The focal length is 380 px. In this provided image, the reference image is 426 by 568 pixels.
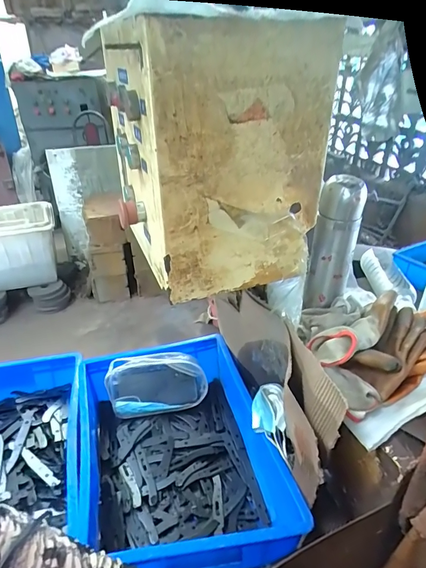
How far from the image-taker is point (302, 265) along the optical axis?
0.513 meters

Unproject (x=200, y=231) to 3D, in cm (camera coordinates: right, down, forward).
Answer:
(-1.5, -6.0, 43.3)

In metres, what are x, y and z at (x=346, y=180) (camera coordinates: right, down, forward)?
(0.193, -0.151, 0.547)

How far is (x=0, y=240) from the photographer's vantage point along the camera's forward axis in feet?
6.776

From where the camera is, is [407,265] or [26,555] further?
[407,265]

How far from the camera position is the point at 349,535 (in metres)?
0.397

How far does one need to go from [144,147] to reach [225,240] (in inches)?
5.61

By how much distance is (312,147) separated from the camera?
16.94 inches

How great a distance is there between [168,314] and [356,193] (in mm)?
1868

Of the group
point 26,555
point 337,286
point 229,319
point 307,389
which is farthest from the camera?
point 229,319

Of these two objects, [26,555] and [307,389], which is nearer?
[26,555]

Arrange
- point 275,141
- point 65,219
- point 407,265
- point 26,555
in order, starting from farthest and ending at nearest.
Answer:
point 65,219 > point 407,265 > point 275,141 > point 26,555

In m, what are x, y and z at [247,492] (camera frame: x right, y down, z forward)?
(0.059, 0.364, 0.658)

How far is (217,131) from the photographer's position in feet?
1.261

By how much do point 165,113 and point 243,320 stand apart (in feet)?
1.338

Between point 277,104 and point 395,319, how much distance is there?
35.5 cm

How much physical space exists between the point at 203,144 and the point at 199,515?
57.7 cm

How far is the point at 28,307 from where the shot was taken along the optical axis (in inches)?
88.03

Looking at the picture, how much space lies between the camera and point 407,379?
0.513 m

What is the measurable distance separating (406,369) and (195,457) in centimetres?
40.8

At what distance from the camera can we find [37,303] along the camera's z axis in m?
2.235

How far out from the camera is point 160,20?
0.324 metres

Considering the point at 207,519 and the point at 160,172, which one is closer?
the point at 160,172
